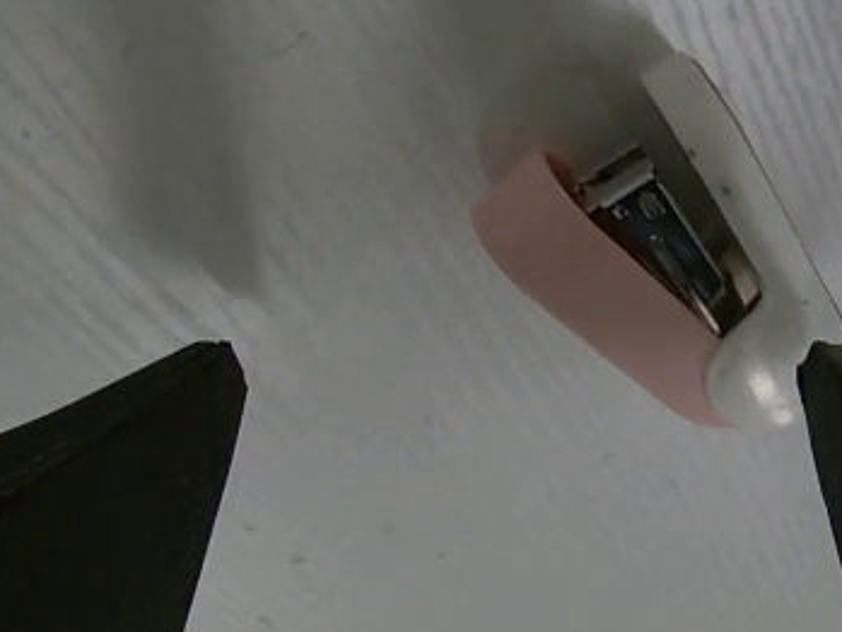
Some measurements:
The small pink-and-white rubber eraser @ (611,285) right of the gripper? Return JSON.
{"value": true}
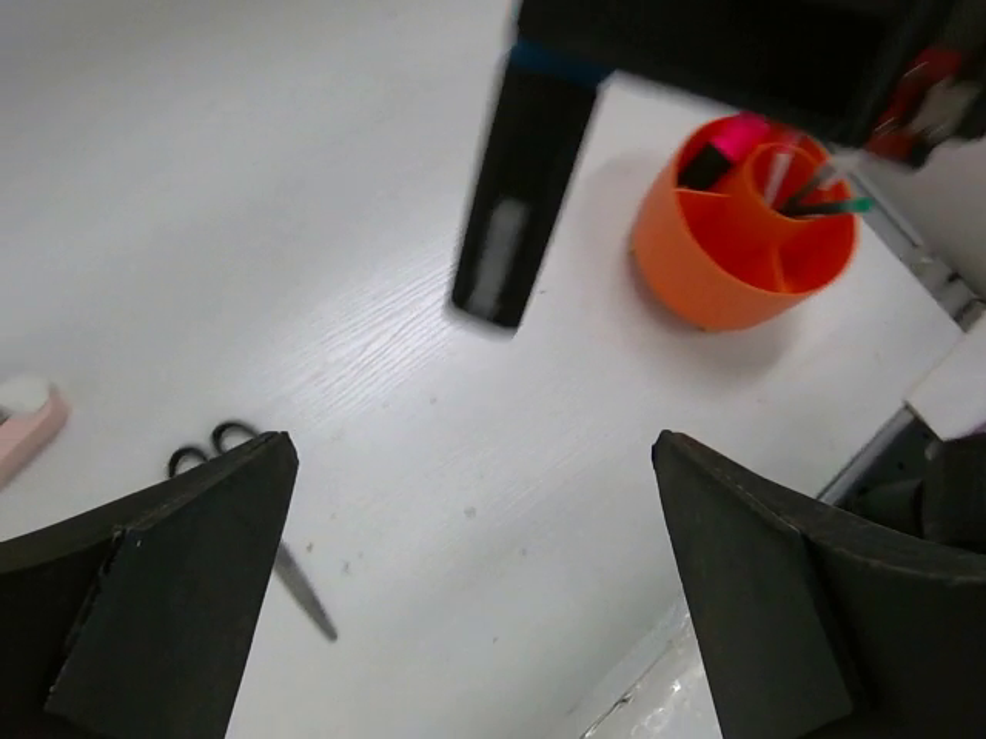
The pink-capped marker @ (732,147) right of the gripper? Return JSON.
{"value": true}
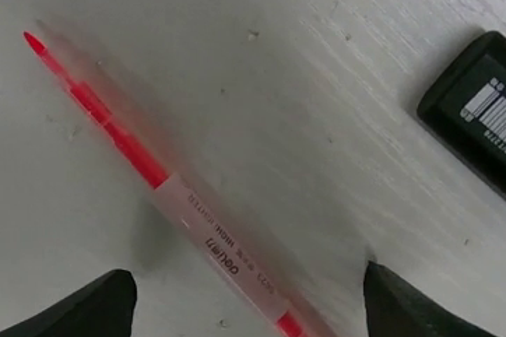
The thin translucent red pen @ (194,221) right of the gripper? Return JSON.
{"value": false}
